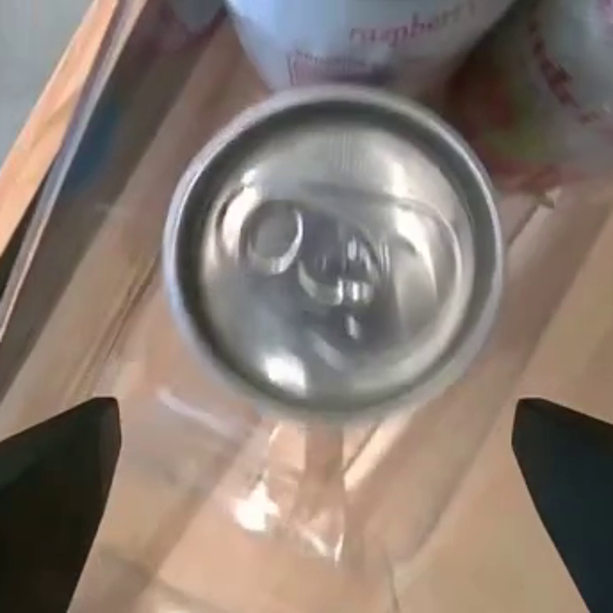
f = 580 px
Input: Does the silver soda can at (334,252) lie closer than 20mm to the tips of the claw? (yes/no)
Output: No
